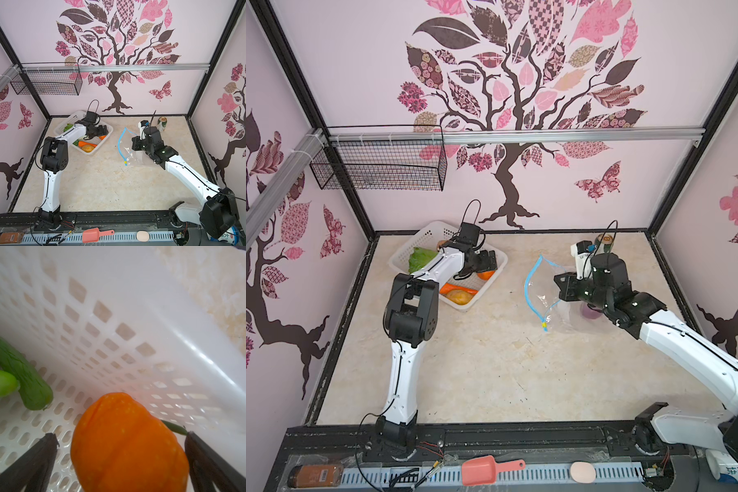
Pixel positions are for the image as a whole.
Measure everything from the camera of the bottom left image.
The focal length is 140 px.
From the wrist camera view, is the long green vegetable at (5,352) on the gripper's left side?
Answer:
Yes
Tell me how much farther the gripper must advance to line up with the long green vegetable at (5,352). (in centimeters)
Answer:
2.9 cm
